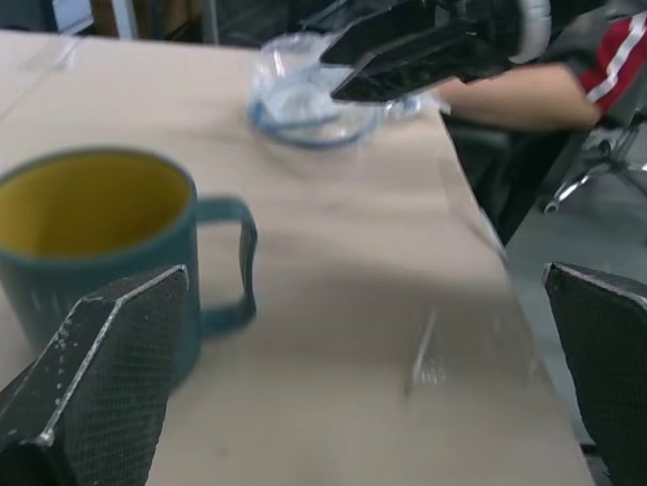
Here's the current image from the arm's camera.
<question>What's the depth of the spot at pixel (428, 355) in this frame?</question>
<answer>The estimated depth of the spot at pixel (428, 355) from the camera is 27 cm.</answer>
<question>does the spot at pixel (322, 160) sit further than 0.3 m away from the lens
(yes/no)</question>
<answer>yes</answer>
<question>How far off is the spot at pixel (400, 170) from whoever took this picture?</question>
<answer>The z-distance from the camera to the spot at pixel (400, 170) is 42 cm.</answer>
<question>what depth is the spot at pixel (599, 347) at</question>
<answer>From where the picture was taken, the spot at pixel (599, 347) is about 8 cm away.</answer>
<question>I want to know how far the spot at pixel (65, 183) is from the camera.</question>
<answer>Looking through the camera, the spot at pixel (65, 183) is about 23 cm away.</answer>
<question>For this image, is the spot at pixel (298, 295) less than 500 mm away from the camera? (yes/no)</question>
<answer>yes</answer>
